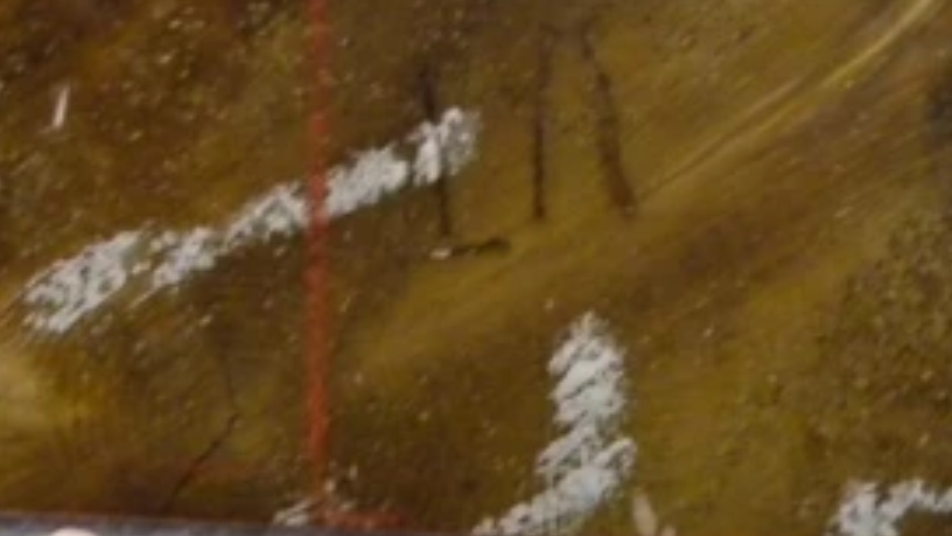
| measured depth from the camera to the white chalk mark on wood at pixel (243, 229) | 57.6 centimetres. |
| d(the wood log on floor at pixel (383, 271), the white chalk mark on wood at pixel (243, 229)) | 3.0 centimetres. |
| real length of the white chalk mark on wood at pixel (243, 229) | 10.0 centimetres. |
